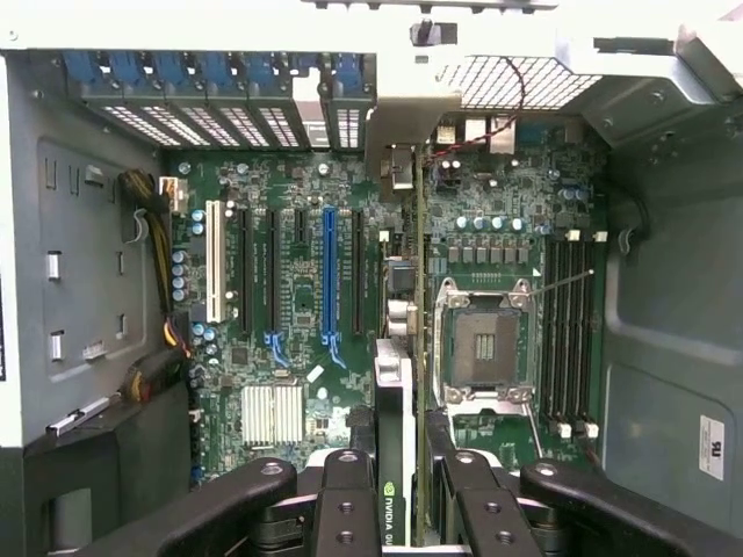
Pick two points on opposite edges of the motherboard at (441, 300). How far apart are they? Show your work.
True span ~ 30.7 cm
Endpoints: (188, 313), (602, 292)
Apparent span = sqrt((602 - 188)**2 + (313 - 292)**2) = 415 px
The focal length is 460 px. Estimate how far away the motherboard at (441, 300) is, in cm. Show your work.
Distance from the camera = focal length * true span / apparent span = 460 * 30.7 / 415 = 34.0 cm
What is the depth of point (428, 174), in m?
0.33
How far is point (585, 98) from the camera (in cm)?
27.0
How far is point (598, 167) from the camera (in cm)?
33.9
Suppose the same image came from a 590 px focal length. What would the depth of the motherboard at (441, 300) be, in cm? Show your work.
Distance from the camera = focal length * true span / apparent span = 590 * 30.7 / 415 = 43.6 cm
